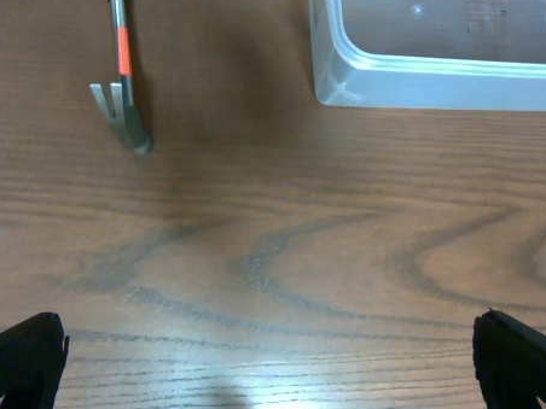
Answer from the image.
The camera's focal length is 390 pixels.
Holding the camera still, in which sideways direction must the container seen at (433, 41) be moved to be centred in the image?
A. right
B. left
B. left
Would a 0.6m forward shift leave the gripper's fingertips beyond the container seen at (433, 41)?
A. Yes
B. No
A. Yes
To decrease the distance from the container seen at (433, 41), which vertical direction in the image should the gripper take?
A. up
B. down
A. up
